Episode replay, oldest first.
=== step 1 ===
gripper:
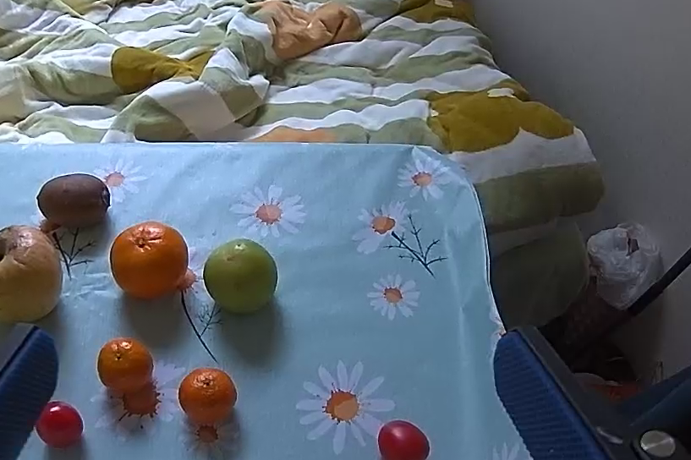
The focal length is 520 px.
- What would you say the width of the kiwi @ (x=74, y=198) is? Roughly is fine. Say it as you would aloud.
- Forty-six millimetres
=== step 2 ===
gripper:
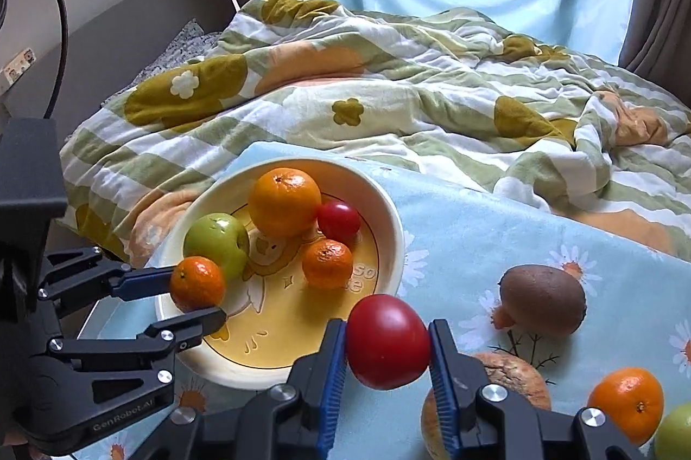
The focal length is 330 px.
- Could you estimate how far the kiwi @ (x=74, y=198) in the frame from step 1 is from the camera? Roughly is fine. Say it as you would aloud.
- Four hundred seven millimetres
